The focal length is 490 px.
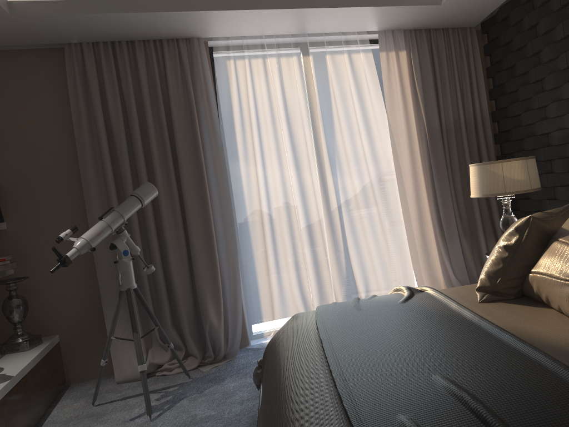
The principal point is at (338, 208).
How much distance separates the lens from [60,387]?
3.51 metres

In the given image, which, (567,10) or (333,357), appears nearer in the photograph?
(333,357)

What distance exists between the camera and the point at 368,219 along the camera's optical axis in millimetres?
4284

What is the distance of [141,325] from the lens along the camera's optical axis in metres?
3.63

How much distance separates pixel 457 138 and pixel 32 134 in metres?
3.48

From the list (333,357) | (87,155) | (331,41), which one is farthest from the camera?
(331,41)

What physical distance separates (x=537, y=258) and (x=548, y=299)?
219 millimetres

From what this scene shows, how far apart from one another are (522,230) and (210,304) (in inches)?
96.9

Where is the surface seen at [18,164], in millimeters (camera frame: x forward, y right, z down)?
(3564, -2330, -319)

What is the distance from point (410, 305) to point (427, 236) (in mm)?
2175

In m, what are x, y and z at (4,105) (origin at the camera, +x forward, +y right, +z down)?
(3.54, -2.41, -0.74)

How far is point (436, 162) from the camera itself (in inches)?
173

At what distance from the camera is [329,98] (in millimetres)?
4141

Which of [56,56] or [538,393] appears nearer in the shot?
[538,393]

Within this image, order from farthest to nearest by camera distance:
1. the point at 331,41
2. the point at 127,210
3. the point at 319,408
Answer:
the point at 331,41 > the point at 127,210 > the point at 319,408

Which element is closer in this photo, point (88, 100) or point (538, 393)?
point (538, 393)

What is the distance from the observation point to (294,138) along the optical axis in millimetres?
4044

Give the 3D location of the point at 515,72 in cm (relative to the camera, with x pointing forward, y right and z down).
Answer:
(396, 144, -110)

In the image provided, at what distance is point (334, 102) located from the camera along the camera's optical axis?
415 centimetres

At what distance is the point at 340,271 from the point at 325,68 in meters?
1.73

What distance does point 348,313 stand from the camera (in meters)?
2.24

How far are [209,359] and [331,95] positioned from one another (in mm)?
2331

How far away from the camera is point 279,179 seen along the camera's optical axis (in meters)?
4.05
